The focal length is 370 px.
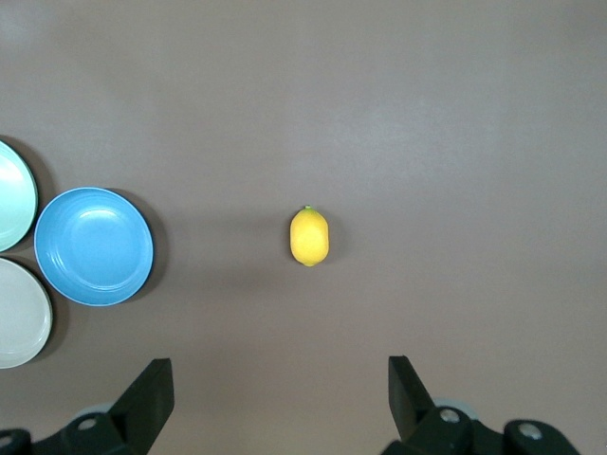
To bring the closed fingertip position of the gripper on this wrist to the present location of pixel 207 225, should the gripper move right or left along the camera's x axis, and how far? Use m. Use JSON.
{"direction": "left", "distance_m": 0.150}

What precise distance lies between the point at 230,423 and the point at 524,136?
678 mm

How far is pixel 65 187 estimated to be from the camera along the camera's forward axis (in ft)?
1.975

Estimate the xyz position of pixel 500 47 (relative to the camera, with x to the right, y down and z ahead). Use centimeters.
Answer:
(28.9, -26.9, 54.0)

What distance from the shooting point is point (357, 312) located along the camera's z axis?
0.605 m

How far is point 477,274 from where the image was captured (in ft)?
1.922

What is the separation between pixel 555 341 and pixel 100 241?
764mm

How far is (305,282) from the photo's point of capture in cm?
60.3

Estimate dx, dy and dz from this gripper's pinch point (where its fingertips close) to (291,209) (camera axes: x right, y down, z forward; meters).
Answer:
(-0.012, -0.092, 0.425)

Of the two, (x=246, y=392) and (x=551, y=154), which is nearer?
(x=551, y=154)

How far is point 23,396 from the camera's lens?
2.156ft

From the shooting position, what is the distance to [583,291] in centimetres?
57.9

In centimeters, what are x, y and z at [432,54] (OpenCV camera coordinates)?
(18.9, -26.2, 54.6)

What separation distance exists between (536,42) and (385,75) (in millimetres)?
224

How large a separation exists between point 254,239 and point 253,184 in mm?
89

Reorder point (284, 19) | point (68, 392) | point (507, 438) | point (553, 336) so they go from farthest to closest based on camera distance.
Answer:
point (68, 392), point (553, 336), point (284, 19), point (507, 438)

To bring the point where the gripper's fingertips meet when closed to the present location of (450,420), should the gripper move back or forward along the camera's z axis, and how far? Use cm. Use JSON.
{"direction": "back", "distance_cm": 6.2}

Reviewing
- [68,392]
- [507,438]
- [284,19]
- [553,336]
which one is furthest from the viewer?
[68,392]

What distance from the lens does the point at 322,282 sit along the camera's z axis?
0.602m

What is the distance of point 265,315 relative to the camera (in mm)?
614

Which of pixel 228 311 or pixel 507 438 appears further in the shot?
pixel 228 311

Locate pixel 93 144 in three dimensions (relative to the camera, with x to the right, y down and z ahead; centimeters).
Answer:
(-34.5, -13.7, 59.0)

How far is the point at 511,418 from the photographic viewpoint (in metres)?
0.612

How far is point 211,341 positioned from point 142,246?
19.6 centimetres

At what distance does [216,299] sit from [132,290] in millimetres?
136

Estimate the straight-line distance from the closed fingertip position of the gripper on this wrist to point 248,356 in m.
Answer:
0.495

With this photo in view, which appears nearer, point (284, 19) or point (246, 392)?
point (284, 19)
